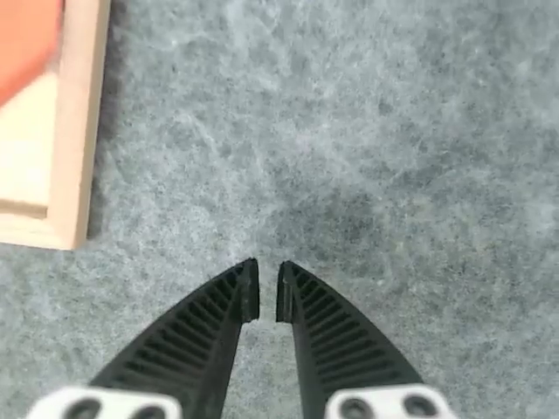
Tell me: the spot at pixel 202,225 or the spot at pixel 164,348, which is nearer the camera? The closer one is the spot at pixel 164,348.
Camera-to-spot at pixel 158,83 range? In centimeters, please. Roughly 13.2 centimetres from the viewpoint.
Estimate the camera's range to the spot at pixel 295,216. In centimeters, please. 14.2 centimetres.
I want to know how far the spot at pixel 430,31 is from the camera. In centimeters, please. Estimated at 13.7 centimetres.
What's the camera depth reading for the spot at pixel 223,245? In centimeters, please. 14.2 centimetres.
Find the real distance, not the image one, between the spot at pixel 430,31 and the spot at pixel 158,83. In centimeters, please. Close to 9.5 centimetres.
